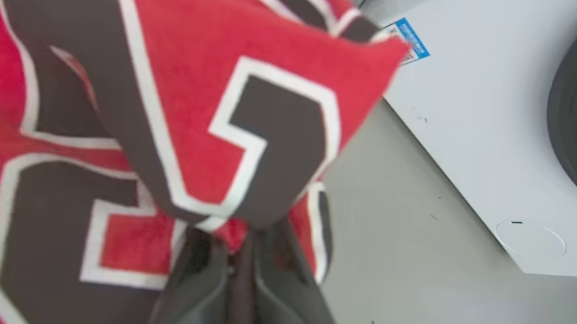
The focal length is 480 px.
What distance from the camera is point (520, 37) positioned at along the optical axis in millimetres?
657

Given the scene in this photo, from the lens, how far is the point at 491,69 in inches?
27.39

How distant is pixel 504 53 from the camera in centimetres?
68.2

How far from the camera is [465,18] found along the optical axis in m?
0.685
